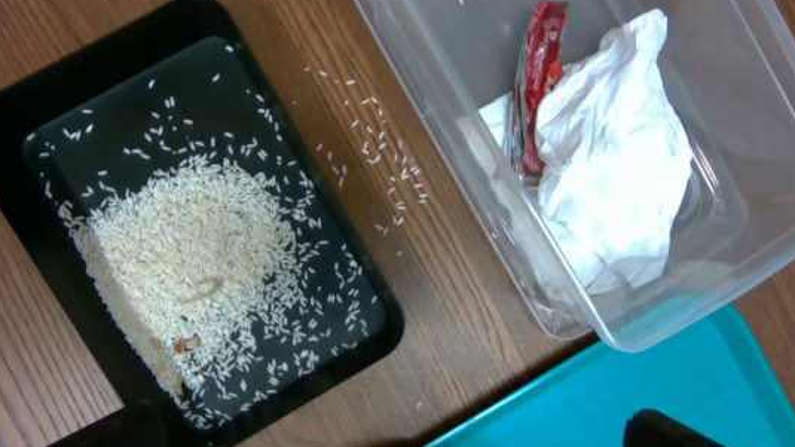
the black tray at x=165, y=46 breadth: 19.6 cm.
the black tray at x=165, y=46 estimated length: 28.7 cm.
